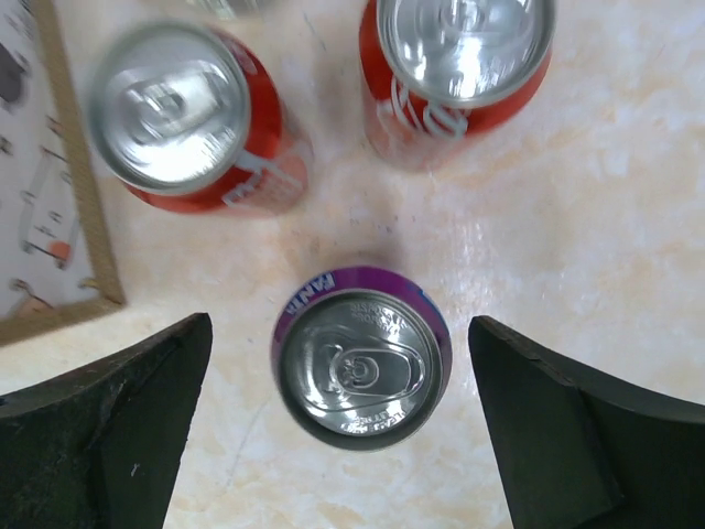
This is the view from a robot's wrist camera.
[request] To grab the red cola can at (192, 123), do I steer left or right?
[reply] left
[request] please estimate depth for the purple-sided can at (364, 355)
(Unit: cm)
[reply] 13.8
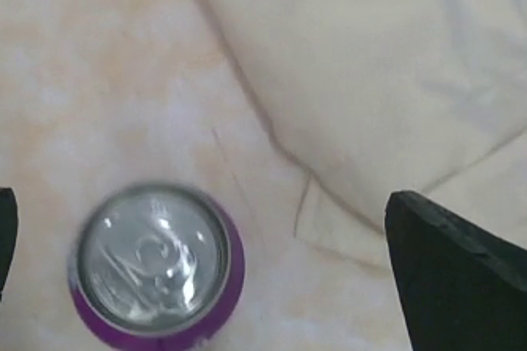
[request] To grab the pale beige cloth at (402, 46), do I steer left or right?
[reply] right
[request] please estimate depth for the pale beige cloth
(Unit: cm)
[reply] 33.3
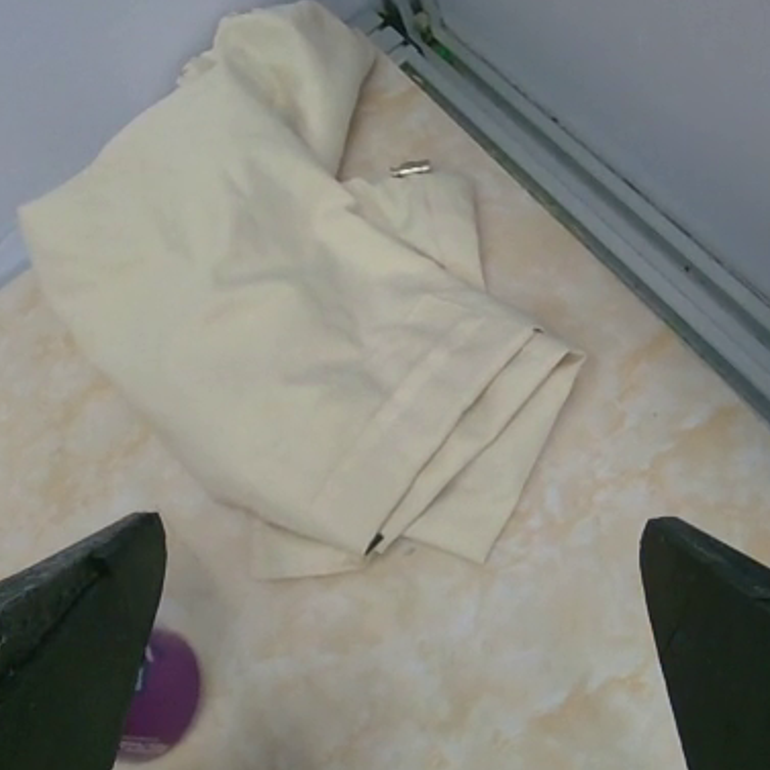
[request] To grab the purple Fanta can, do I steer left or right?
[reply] left
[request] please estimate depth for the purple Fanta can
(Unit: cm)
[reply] 37.3
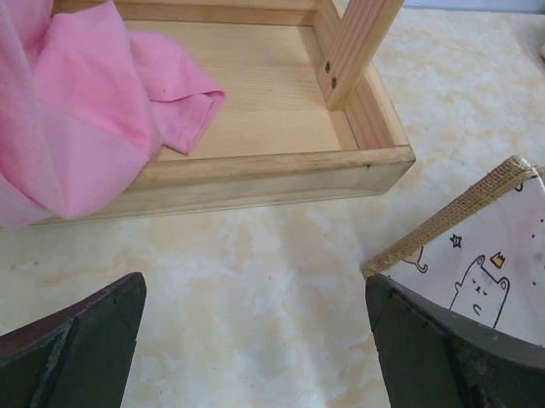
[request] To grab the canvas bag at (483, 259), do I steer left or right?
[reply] right
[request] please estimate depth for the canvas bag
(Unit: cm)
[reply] 19.9
